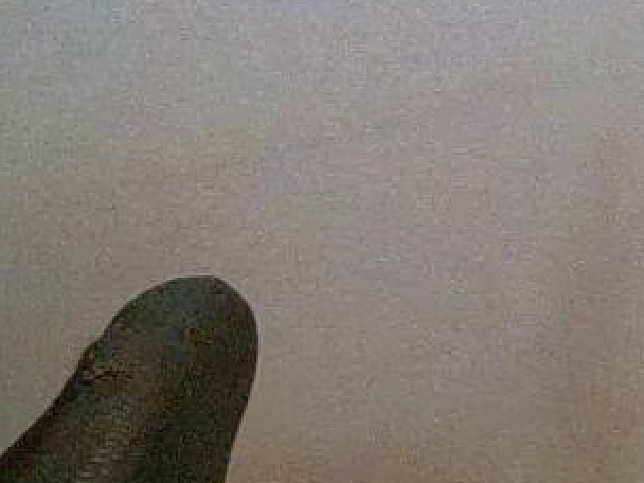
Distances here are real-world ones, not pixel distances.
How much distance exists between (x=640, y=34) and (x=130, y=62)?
0.31 meters

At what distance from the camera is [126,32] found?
480 mm

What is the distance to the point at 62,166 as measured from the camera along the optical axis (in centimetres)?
51.3

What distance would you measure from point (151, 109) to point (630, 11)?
11.53 inches

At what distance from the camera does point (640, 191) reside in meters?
0.59

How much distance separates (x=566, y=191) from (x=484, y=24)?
0.445 ft

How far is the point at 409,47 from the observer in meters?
0.51

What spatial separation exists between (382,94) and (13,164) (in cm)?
21.4

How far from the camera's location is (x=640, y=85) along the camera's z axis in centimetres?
54.8

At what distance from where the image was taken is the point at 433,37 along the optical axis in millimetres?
513

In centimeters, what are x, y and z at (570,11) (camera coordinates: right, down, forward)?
(15.0, -13.9, 51.6)

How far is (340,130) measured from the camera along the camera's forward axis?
534mm

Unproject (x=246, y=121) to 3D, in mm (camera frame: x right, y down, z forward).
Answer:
(-44, -70, 521)

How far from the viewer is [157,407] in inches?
2.86

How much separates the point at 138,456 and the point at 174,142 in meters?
0.46

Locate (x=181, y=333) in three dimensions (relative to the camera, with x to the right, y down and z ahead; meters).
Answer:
(-0.013, 0.009, 0.084)

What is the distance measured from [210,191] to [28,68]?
0.12 metres

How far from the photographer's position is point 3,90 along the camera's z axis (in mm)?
483
